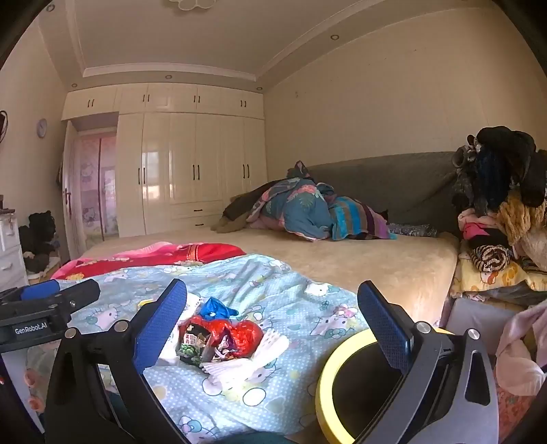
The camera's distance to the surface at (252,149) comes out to 3.2 m.
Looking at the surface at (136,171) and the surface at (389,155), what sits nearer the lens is the surface at (389,155).
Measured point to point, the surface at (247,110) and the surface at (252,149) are 0.7 m apart.
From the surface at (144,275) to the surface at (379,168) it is 1.8 m.
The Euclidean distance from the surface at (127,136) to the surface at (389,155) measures 3.1 m.
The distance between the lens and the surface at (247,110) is 3.1 m.
